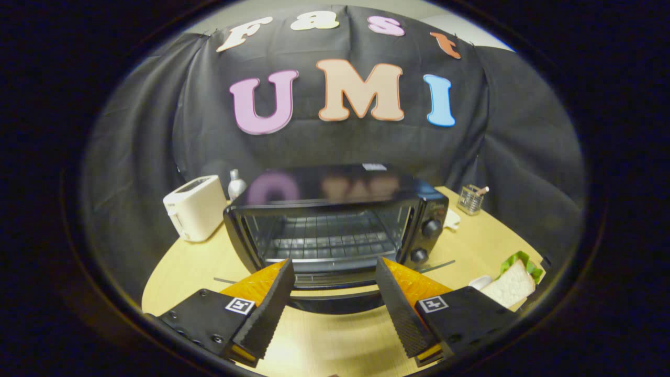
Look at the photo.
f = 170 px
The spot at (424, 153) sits 69 cm from the camera.
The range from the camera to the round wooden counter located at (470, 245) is 34 cm.
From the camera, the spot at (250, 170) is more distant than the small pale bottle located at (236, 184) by 24 cm.
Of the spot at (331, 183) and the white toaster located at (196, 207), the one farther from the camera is the white toaster located at (196, 207).
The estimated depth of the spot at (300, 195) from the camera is 22 cm.
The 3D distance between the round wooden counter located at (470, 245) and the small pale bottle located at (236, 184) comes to 68 cm.
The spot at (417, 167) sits 72 cm from the camera.
